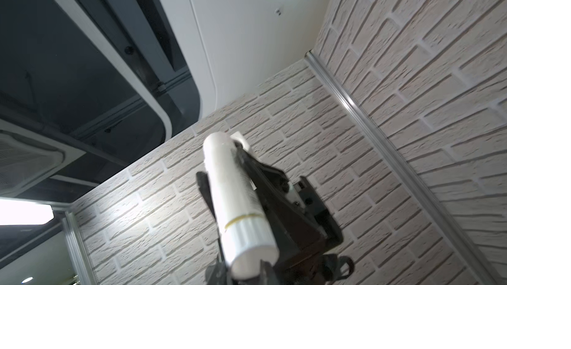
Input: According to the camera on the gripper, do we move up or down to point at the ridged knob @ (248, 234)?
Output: up
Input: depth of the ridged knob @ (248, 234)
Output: around 9.1 centimetres
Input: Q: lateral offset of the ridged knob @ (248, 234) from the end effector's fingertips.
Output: right by 0.1 centimetres
